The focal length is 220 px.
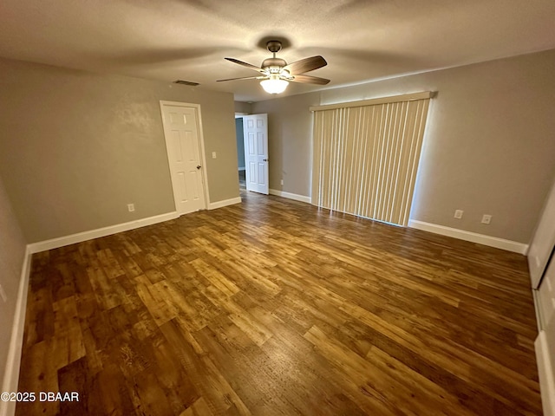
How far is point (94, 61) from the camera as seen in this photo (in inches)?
103

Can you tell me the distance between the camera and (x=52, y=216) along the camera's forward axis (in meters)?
3.02

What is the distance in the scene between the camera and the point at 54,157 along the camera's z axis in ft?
9.57

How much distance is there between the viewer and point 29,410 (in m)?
1.23

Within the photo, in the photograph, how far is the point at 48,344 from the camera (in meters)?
1.63

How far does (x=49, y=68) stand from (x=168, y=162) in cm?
174

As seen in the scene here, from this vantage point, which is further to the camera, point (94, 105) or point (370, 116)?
point (370, 116)

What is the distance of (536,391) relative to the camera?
1322 mm

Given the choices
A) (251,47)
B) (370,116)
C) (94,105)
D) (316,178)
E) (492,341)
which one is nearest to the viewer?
(492,341)

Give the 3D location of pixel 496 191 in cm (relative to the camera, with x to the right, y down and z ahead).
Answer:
(284, -21, 289)

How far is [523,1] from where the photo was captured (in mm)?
1470

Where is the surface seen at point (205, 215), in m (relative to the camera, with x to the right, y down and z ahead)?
(-1.41, 0.14, 4.39)

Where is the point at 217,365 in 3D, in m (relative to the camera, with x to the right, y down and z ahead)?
(-0.40, 1.05, 1.49)

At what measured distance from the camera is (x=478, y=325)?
5.89 feet

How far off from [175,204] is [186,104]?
70.8 inches

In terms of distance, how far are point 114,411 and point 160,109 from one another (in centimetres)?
381

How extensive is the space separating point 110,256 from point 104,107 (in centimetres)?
211

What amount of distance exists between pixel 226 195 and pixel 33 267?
3084 millimetres

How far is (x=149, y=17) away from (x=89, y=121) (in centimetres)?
217

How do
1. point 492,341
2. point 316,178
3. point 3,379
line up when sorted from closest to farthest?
1. point 3,379
2. point 492,341
3. point 316,178

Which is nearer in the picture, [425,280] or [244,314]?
[244,314]

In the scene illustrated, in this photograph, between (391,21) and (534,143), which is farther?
(534,143)

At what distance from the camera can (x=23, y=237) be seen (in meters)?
2.85
